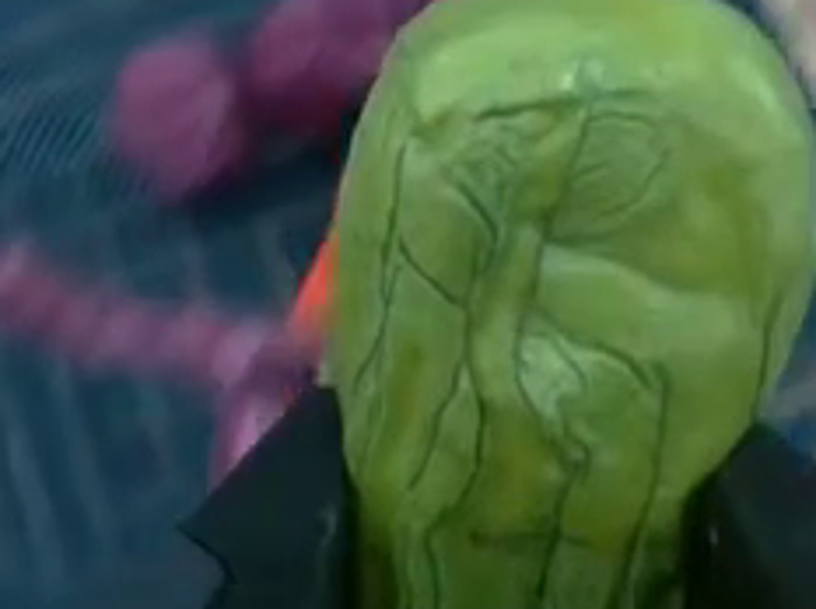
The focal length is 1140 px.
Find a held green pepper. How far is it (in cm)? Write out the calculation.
Pixel: (569, 376)
Edge pixels: (335, 398), (747, 429)
Size in the image = √((747 - 335)² + (429 - 398)²) = 413 px
Physical size ≈ 3.1 cm
Distance from the camera = focal length · physical size / size in the image = 1140 · 3.1 / 413 = 8.6 cm
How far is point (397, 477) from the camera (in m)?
0.085
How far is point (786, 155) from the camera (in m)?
0.079
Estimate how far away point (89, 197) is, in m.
0.426
